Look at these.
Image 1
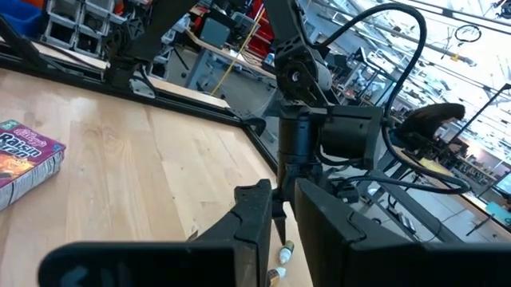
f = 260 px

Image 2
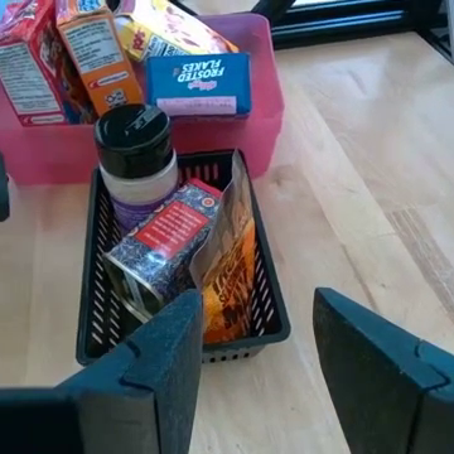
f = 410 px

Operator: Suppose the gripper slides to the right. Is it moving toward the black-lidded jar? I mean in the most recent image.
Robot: no
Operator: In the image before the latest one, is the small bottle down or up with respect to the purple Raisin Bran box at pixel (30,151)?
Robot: down
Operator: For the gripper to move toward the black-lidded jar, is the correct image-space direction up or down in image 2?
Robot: up
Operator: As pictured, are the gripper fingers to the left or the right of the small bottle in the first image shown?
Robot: left
